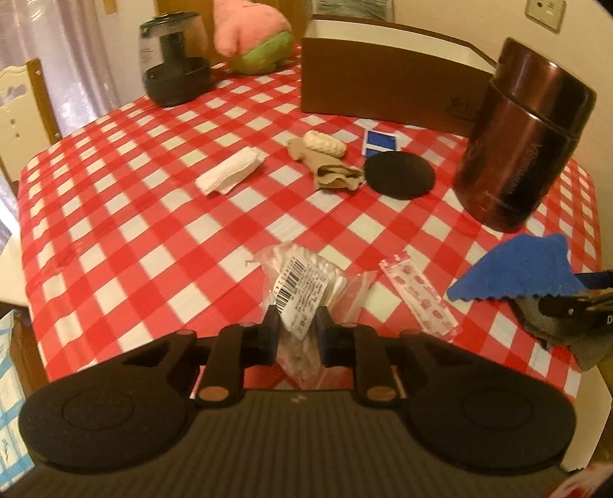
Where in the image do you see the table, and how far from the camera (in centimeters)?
[114, 214], 26.8 centimeters

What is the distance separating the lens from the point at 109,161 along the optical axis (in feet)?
1.078

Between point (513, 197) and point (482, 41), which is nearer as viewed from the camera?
point (513, 197)

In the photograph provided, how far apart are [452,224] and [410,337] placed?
8.81 inches

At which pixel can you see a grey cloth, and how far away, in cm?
(536, 318), 18.8 cm

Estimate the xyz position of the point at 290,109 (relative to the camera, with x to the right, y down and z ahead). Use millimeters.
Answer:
(-11, -199, 396)

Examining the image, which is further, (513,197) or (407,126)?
(407,126)

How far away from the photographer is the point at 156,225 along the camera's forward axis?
26.1 centimetres

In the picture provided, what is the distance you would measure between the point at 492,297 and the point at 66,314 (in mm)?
392

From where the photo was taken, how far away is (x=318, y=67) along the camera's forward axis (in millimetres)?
328

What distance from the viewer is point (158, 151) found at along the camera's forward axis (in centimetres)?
33.8

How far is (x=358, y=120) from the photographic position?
38.1 cm

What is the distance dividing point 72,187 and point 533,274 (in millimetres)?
554

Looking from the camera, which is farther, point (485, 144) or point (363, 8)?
point (363, 8)

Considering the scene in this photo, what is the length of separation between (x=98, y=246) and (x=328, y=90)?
34.4cm

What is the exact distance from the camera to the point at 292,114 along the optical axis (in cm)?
38.7

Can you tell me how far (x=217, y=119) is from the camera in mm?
387

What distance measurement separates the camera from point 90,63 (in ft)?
2.670

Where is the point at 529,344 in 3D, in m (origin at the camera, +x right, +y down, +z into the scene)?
(0.211, 0.092, 0.185)
